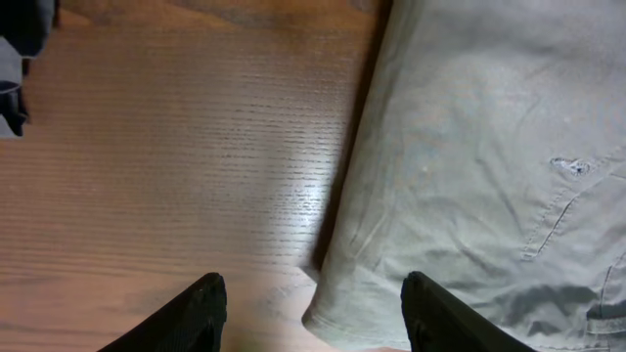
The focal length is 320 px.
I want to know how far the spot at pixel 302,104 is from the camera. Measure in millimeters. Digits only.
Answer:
187
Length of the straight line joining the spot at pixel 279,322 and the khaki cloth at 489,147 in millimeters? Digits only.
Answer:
220
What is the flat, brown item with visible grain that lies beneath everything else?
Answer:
A wooden surface
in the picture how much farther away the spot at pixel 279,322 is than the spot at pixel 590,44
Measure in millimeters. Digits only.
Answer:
103
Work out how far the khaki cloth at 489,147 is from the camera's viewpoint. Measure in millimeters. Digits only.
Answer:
205
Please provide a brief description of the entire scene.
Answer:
A greyish-khaki garment with visible stitching lies on a brown wooden surface, occupying the right side of the view. Two dark gripper fingers extend from the bottom edge, and part of a dark item is visible in the upper left corner.
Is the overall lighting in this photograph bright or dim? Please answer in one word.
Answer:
Dim
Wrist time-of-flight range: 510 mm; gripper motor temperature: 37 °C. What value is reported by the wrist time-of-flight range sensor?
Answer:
The wrist time-of-flight range sensor reports 510 mm.
